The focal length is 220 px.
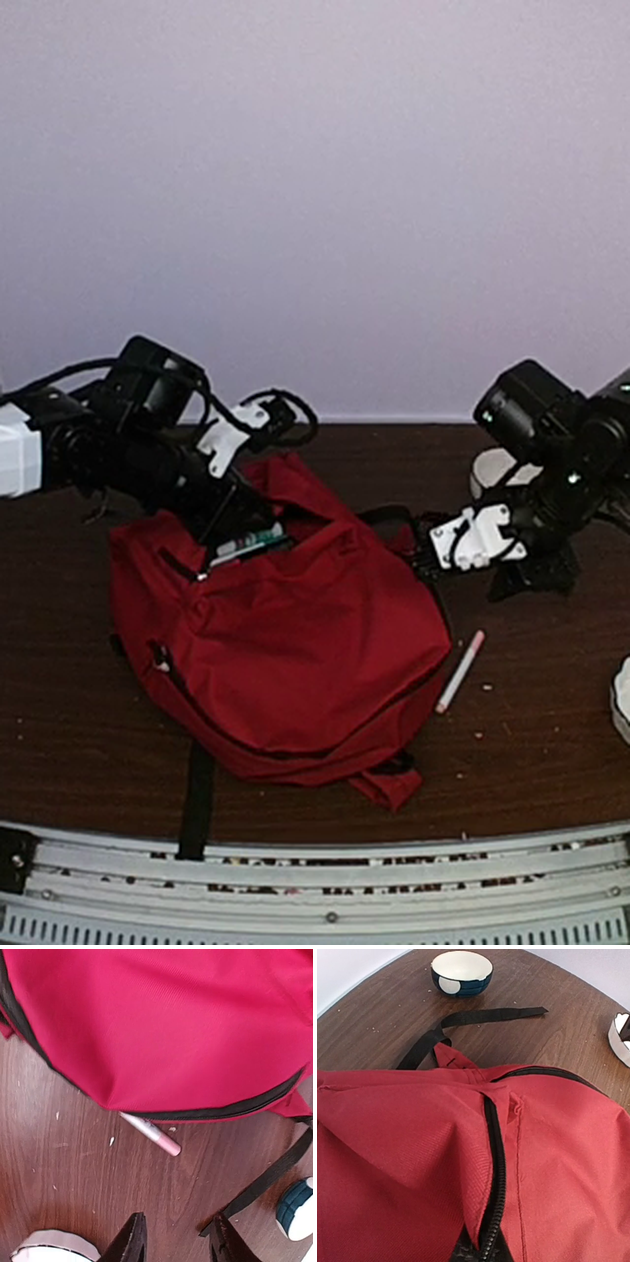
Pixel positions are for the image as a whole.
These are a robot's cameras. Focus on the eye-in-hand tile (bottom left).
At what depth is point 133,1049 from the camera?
123 mm

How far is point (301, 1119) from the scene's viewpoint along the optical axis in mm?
254

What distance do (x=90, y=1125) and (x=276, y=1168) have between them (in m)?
0.26

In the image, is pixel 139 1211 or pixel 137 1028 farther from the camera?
pixel 139 1211

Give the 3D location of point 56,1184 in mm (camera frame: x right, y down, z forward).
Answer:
(-120, 92, 233)

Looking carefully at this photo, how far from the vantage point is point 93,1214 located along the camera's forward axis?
0.25 metres

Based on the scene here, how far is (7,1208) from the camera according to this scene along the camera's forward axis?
22.7 cm

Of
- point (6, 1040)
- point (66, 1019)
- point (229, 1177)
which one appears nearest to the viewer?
point (66, 1019)

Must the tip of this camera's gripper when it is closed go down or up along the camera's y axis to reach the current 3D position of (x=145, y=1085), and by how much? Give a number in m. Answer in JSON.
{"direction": "up", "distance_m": 0.066}

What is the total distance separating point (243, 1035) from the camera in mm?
117

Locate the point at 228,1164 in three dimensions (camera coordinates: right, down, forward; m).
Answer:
(0.093, 0.077, 0.270)

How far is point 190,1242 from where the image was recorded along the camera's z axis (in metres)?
0.29

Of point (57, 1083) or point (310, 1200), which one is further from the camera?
point (310, 1200)

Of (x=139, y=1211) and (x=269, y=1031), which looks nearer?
(x=269, y=1031)

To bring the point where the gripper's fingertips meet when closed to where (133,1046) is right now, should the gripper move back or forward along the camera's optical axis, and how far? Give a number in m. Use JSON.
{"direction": "forward", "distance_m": 0.031}

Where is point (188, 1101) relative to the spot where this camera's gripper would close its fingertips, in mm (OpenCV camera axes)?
(9, -56, 38)

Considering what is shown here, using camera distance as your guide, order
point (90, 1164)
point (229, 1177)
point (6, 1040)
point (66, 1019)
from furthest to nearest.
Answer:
point (229, 1177) → point (90, 1164) → point (6, 1040) → point (66, 1019)

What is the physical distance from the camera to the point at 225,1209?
0.935 ft

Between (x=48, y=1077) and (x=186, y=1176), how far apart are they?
195mm

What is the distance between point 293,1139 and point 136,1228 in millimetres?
300

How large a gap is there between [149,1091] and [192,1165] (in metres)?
0.16

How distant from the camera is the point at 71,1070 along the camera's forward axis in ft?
0.37

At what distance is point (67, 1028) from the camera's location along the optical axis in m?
0.11

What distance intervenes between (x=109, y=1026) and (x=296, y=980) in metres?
0.13

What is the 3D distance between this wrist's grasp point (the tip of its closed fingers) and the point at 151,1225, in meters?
0.21

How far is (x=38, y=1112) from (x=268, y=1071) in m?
0.22

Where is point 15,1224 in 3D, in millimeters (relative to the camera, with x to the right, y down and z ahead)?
(-199, 163, 234)
